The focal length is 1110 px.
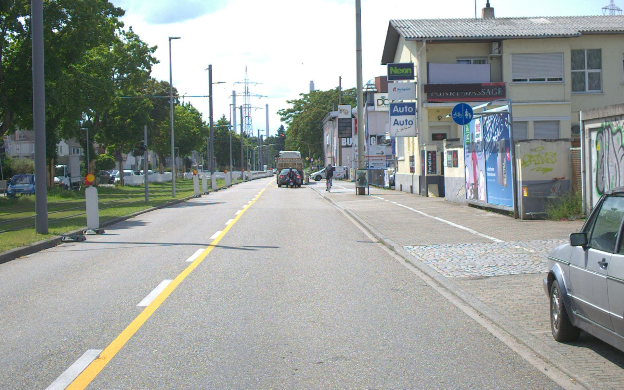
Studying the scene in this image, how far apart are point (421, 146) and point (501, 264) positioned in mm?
37668

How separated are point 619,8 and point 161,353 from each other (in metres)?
51.6

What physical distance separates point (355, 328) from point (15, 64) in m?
47.1

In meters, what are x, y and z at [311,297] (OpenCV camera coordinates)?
(0.02, 1.24, 13.15)

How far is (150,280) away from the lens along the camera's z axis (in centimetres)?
1482

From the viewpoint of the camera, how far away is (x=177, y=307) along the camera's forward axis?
12.0 m

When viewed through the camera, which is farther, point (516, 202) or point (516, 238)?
point (516, 202)

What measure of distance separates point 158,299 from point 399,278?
4047mm

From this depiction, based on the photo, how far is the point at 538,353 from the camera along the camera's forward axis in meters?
9.41

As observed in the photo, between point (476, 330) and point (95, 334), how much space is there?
3570mm

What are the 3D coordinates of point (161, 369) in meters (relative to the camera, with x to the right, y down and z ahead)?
(-1.14, 1.36, 8.52)

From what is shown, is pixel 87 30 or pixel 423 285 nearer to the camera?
pixel 423 285

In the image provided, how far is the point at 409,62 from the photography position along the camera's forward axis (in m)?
51.2

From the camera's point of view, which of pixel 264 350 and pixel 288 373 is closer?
pixel 288 373

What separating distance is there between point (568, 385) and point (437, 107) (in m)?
44.1

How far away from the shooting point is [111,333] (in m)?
10.2

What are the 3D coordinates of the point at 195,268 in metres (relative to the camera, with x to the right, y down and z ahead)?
(-1.68, 1.13, 16.30)

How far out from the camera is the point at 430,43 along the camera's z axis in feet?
167

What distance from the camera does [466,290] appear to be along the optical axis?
13893 millimetres

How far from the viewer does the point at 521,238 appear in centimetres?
2140

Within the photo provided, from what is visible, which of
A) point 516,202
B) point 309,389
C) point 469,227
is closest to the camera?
point 309,389

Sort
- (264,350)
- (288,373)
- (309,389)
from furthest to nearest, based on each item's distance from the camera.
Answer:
(264,350), (288,373), (309,389)

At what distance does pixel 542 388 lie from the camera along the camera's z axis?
25.9ft
